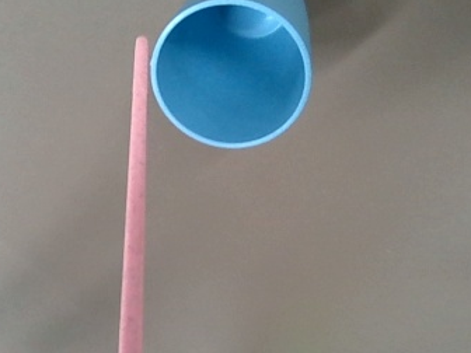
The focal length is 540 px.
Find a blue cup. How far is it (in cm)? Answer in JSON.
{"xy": [230, 59], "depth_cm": 32.7}
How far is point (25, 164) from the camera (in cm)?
47.3
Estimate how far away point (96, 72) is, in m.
0.393
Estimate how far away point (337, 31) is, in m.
0.335
